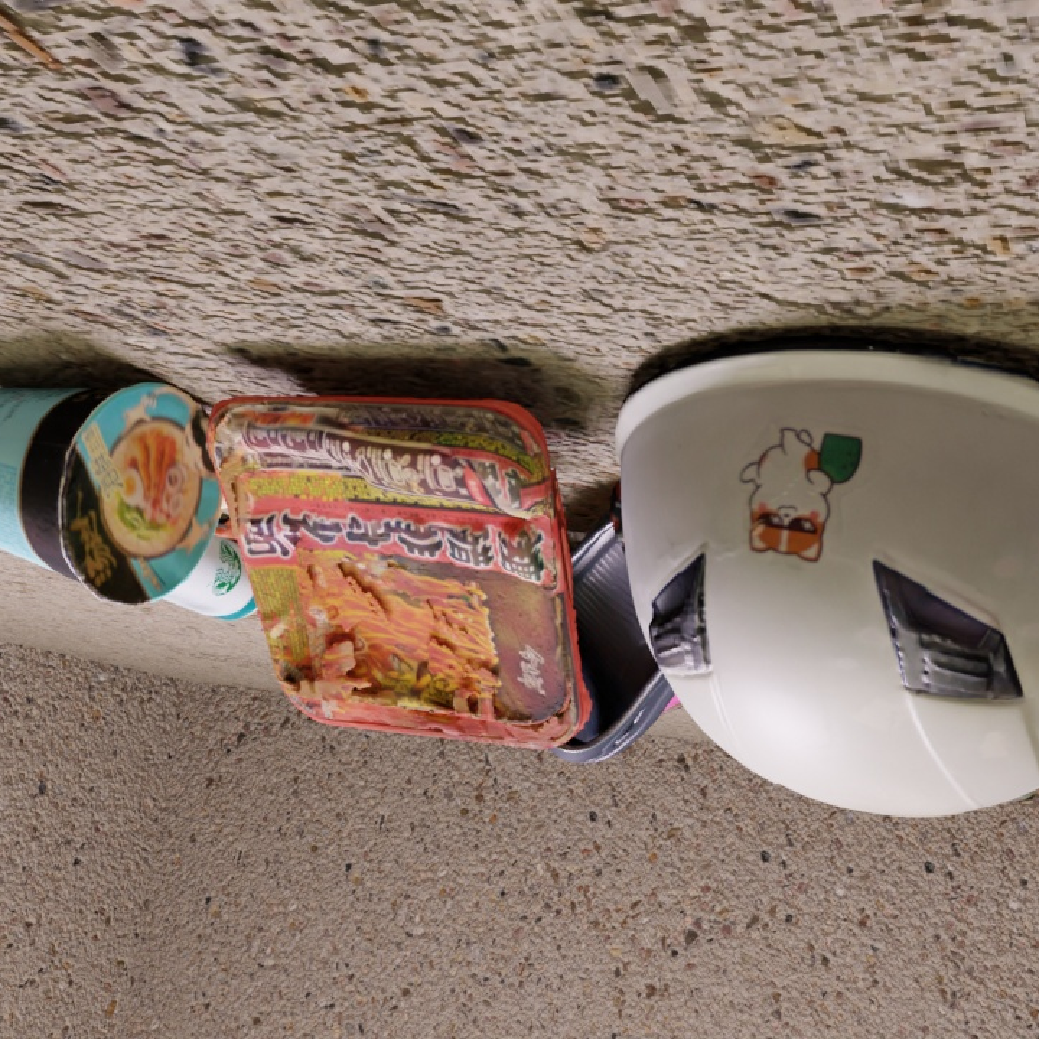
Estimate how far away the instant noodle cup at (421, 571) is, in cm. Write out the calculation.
Edges: (244, 567), (571, 567)
Physical size ≈ 15.3 cm
Size in pixels = 571 − 244 = 327 px
Focal length ≈ 1320 px
Distance = focal length × physical size ÷ size in pixels = 1320 × 15.3 ÷ 327 = 61.8 cm
